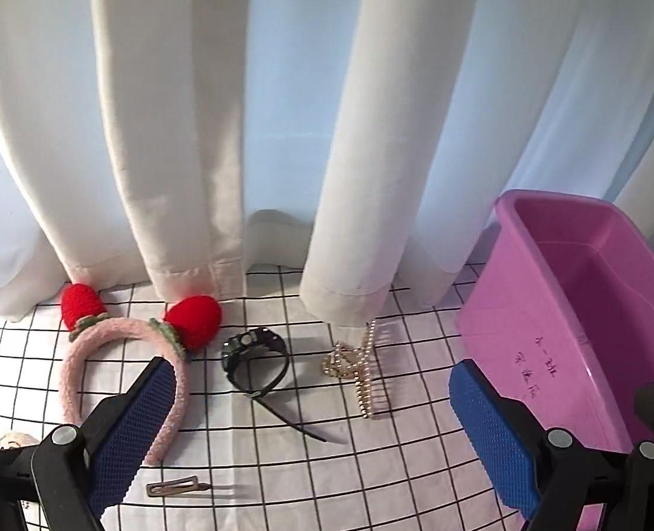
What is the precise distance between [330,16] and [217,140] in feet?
0.438

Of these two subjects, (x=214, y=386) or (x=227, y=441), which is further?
(x=214, y=386)

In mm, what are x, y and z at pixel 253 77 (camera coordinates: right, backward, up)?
(-60, -269, 157)

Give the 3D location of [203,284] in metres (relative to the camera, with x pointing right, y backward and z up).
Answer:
(-0.132, -0.371, -0.021)

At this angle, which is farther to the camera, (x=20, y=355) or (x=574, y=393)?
(x=20, y=355)

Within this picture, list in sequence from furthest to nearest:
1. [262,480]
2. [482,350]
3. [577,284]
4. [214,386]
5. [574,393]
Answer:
[577,284] > [482,350] > [214,386] > [262,480] > [574,393]

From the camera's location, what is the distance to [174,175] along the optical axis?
0.257m

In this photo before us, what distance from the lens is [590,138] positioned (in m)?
0.310

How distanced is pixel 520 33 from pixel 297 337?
36.8cm

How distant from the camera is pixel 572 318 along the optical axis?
224 millimetres

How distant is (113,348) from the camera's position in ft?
1.131

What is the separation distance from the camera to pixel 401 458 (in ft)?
1.051

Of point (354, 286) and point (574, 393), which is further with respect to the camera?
point (354, 286)

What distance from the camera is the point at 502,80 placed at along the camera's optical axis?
9.47 inches

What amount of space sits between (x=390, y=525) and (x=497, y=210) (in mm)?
313

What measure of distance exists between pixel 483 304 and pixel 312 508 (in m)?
0.272

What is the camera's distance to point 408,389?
1.224 ft

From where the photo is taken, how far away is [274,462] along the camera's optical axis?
0.303 m

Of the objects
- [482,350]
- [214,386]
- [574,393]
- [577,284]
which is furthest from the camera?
[577,284]

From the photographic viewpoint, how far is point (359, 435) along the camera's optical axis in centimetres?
33.3

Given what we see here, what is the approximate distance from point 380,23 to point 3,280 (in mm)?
448

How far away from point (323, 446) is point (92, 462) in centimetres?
29.6

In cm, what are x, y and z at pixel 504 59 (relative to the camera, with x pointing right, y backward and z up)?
(14.3, -22.8, 16.3)
